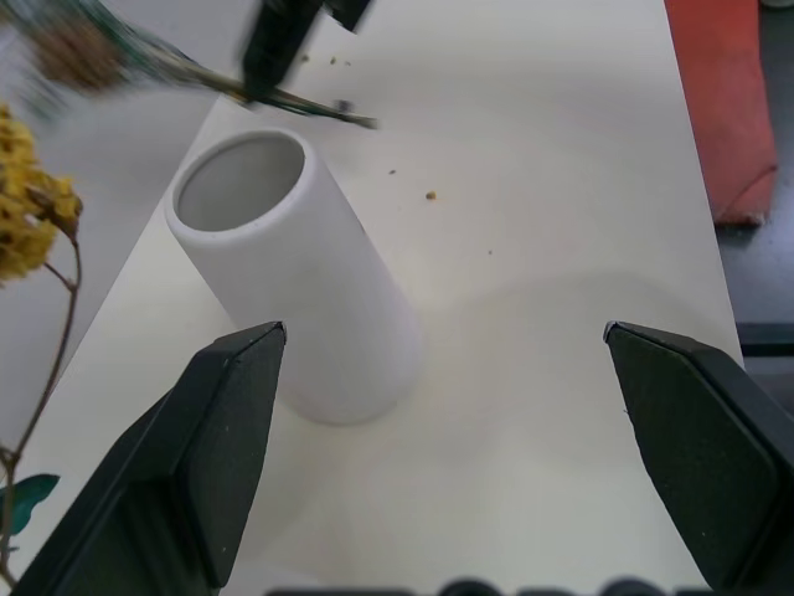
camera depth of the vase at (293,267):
0.17 m
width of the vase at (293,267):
0.06 m
